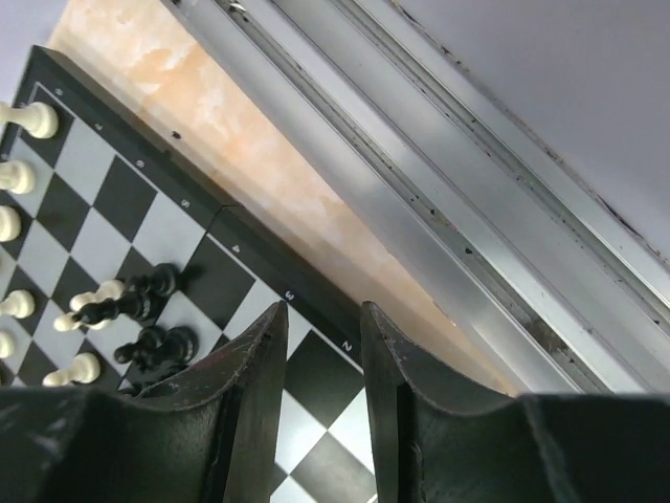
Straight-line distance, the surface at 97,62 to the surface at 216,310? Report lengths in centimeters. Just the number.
14.8
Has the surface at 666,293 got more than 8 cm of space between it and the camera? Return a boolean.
true
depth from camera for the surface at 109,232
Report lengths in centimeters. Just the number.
20.3
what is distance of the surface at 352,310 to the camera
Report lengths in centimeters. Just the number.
16.8
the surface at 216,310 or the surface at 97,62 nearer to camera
surface at 216,310
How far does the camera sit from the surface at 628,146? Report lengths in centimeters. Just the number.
17.4
